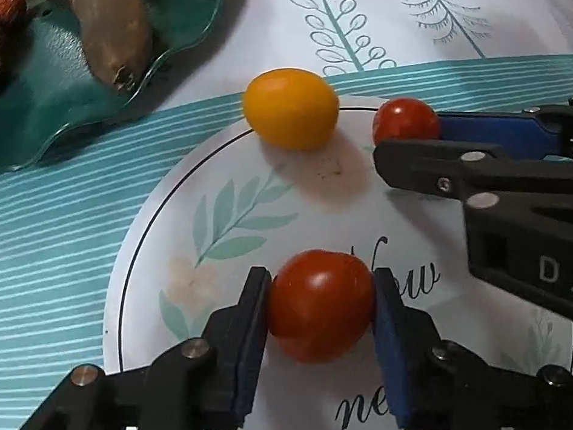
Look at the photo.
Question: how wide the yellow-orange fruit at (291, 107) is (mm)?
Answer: Roughly 36 mm

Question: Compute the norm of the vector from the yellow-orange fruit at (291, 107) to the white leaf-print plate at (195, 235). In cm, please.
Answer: Roughly 5.8 cm

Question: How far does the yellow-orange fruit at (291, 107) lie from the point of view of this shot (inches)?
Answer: Roughly 5.1 in

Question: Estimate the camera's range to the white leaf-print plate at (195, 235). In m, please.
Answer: Roughly 0.131 m

